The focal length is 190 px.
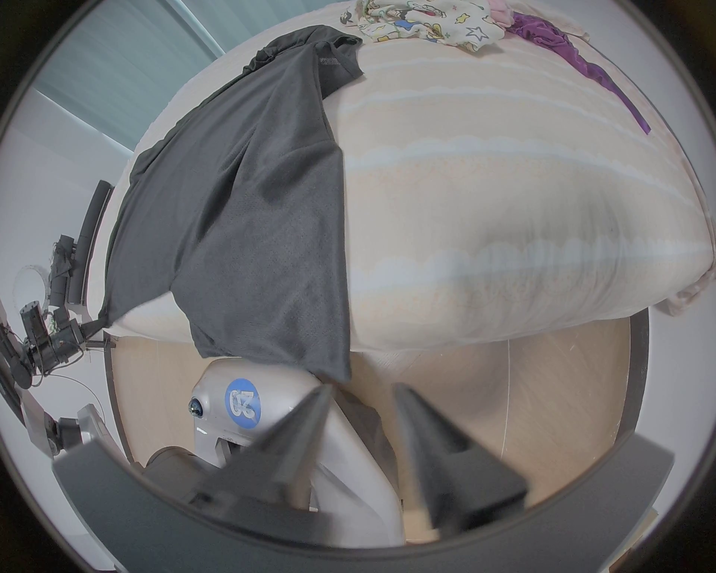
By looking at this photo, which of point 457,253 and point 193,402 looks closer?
point 457,253

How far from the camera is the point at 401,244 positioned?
0.100 m

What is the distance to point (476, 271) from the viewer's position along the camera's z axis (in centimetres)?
8.9

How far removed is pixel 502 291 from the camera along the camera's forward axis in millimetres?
85

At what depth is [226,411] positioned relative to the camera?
0.293 meters

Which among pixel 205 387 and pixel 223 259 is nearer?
pixel 223 259

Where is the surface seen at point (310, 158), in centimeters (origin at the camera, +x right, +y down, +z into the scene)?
(-3.2, -8.7, 11.4)

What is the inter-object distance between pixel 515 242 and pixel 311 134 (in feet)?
0.509

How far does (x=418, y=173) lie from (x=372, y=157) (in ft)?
0.109

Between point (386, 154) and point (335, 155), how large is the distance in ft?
0.112

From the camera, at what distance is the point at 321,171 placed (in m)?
0.111

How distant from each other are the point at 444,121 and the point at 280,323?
0.594 ft

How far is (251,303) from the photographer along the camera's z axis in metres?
0.119

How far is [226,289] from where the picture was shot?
0.392 feet

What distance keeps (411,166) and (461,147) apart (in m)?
0.039

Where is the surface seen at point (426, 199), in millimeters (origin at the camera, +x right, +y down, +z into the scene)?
(39, -49, 100)

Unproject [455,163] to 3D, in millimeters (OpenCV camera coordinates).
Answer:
(60, -75, 98)

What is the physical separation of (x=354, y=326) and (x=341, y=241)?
0.164ft

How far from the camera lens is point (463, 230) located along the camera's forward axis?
0.304ft

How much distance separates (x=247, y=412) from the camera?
28.2cm

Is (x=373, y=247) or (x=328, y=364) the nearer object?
(x=373, y=247)
